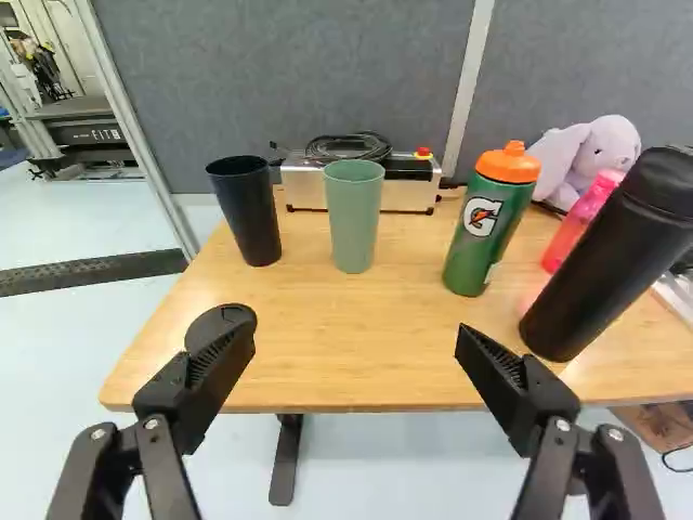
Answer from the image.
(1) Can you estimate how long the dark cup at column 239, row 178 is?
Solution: about 180 millimetres
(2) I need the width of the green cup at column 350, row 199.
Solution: about 73 millimetres
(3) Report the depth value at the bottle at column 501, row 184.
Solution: about 296 millimetres
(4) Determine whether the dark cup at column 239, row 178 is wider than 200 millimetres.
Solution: nope
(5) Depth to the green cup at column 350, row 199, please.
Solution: about 353 millimetres
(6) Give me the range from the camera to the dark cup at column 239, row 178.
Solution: about 350 millimetres
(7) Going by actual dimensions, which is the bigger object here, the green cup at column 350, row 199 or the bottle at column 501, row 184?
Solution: the bottle
